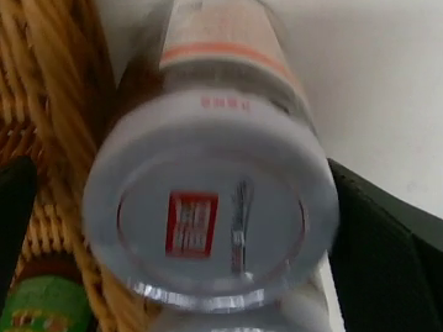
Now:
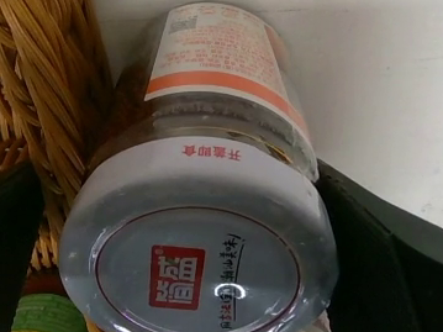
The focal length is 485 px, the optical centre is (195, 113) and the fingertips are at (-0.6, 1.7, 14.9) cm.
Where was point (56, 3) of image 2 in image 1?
out of view
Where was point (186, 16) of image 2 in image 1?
out of view
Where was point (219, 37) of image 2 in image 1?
[224, 15]
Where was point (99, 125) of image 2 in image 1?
[100, 102]
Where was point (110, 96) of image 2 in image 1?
[110, 79]
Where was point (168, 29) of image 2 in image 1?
[176, 9]
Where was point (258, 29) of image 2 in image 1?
[258, 10]
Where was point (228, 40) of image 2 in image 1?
[233, 17]
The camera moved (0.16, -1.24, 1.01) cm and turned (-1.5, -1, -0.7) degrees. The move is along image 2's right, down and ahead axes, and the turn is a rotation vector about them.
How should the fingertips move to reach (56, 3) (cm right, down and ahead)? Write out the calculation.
Same point in image 1: out of view, so can't triangulate
Depth by eye ≈ 13.3 cm
Right of the camera = (x - centre x) · depth / focal length = (56 - 195) · 13.3 / 485 = -3.8 cm
Down from the camera = (y - centre y) · depth / focal length = (3 - 113) · 13.3 / 485 = -3.0 cm
From the fingertips = (right, down, depth) - fingertips = (-3.8, -3.0, 13.3) - (-0.6, 1.7, 14.9) = (-3.2, -4.7, -1.6) cm
Between the fingers? no
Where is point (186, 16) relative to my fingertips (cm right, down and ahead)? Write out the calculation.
Same point in image 1: out of view, so can't triangulate
Depth by eye ≈ 15.3 cm
Right of the camera = (x - centre x) · depth / focal length = (186 - 195) · 15.3 / 485 = -0.3 cm
Down from the camera = (y - centre y) · depth / focal length = (16 - 113) · 15.3 / 485 = -3.1 cm
From the fingertips = (right, down, depth) - fingertips = (-0.3, -3.1, 15.3) - (-0.6, 1.7, 14.9) = (0.3, -4.8, 0.4) cm
Between the fingers? no
